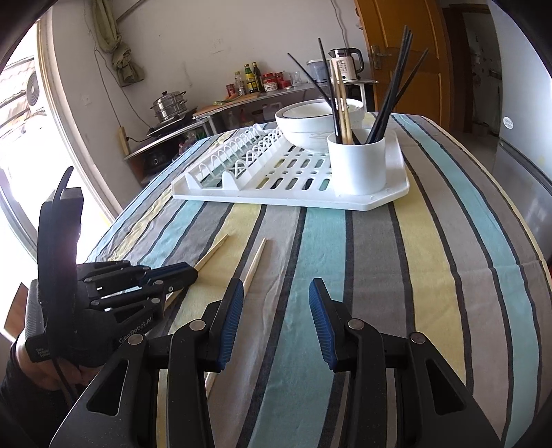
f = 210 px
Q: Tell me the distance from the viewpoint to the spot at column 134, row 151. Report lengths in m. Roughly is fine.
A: 1.26 m
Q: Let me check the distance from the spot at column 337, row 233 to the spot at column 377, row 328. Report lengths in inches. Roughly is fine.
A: 4 in
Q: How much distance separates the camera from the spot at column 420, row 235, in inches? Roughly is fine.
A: 7 in
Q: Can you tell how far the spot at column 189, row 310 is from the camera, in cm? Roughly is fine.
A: 18 cm
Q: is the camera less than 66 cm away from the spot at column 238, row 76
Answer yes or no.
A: No
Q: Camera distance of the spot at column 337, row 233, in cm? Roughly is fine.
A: 21 cm
